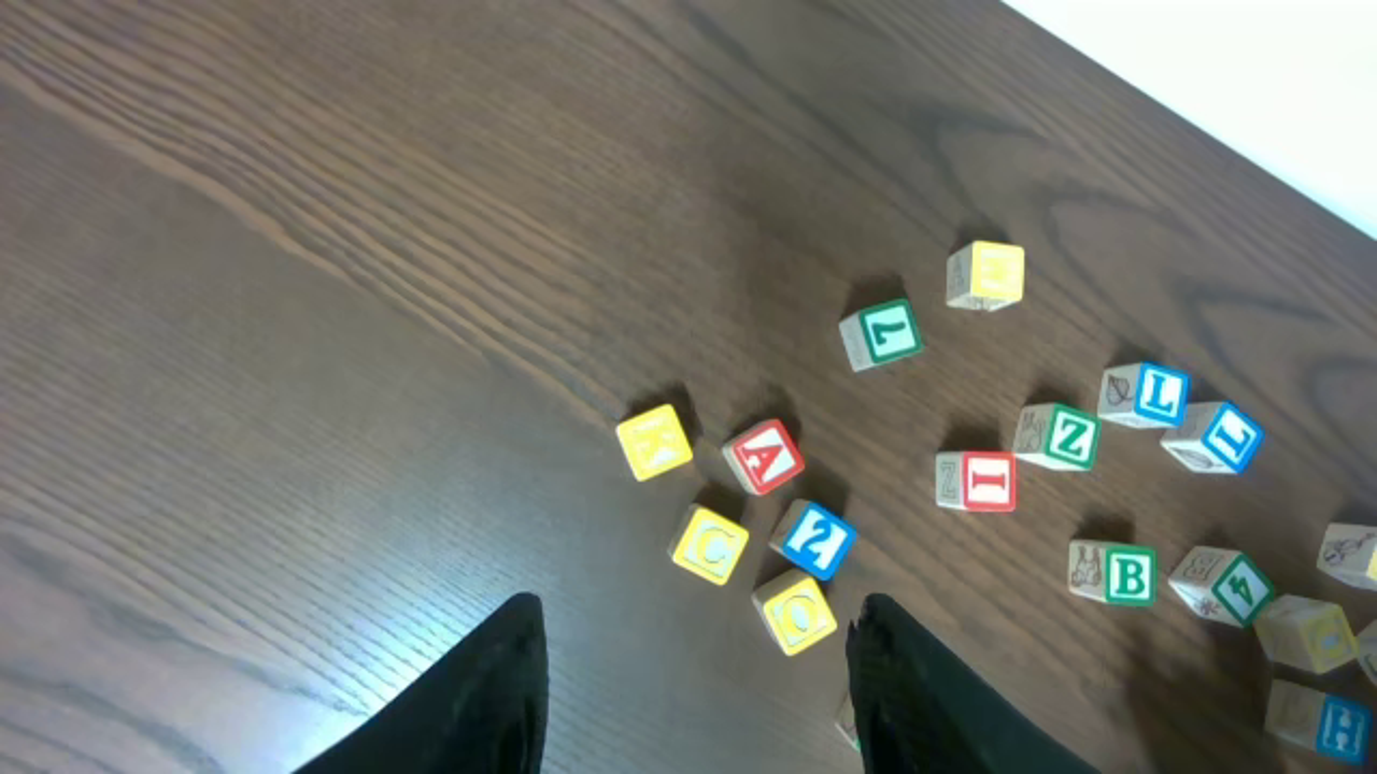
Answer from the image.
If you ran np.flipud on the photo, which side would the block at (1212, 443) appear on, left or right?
Right.
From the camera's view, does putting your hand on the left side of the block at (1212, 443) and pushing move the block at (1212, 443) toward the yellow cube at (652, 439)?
No.
